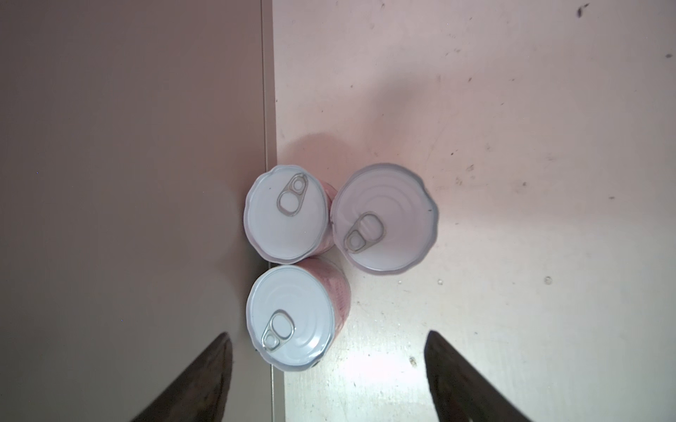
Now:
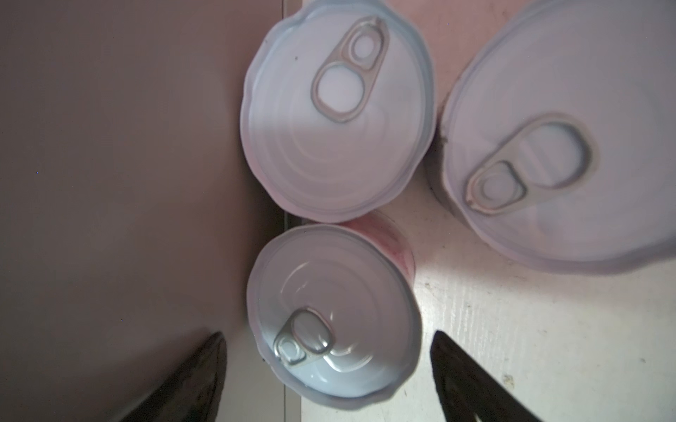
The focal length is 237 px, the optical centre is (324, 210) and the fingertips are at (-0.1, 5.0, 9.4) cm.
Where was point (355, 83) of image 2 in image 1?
[295, 199]
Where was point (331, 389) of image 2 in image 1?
[294, 362]
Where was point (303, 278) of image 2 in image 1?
[276, 296]
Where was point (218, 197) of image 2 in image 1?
[232, 256]
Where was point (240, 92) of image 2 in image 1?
[243, 203]
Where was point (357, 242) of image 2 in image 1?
[300, 273]
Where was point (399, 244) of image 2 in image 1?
[330, 274]
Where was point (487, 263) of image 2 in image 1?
[388, 285]
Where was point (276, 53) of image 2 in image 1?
[260, 186]
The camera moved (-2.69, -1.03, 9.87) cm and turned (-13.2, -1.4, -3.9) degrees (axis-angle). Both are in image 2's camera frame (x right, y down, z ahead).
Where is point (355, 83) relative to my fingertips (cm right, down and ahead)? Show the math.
Same point in image 1: (295, 199)
Lens distortion: small, but non-square pixels can throw off triangulation
Depth by eye ~ 8.3 cm
Right of the camera ~ 1.1 cm
Down from the camera ~ -4.2 cm
From the fingertips = (right, down, depth) - fingertips = (1.1, -4.2, 8.3) - (-0.1, 5.0, 9.4) = (1.2, -9.2, -1.1) cm
Between the fingers? no
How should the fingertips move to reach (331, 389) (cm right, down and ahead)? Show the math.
Same point in image 1: (294, 362)
Lens distortion: small
Corrected for the turn = (294, 362) rotated by (13.2, 1.4, 3.9) degrees = (295, 292)
Parallax in y = 292 - 389 = -97 px
Pixels from centre = 292 - 210 = 82 px
Depth = (focal length * move down - pixels from centre * move ahead) / parallax = (237 * (-1.03) - 82 * 9.87) / (-97) = (-244.11 - 809.34) / (-97) = -1053.45 / (-97) = 10.9 cm
Right of the camera ~ 0.3 cm
Down from the camera ~ 7.8 cm
From the fingertips = (right, down, depth) - fingertips = (0.3, 7.8, 10.9) - (-0.1, 5.0, 9.4) = (0.4, 2.8, 1.5) cm
Between the fingers? no
